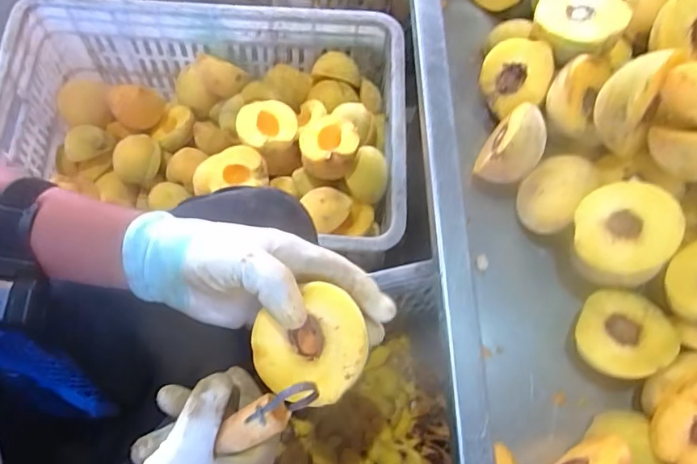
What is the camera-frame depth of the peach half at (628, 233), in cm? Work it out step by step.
Opposite edges: (573, 231), (685, 231)
True size parallel to the image plane ≈ 8.8 cm
Size in pixels = 685 − 573 = 112 px
Focal length ≈ 480 px
Distance = focal length × true size ÷ size in pixels = 480 × 8.8 ÷ 112 = 37.7 cm
